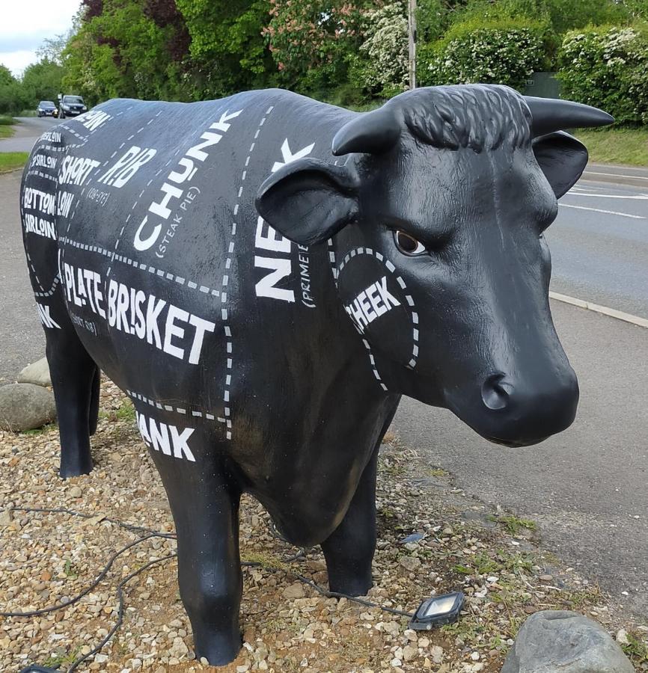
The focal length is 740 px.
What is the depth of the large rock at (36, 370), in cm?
560.9
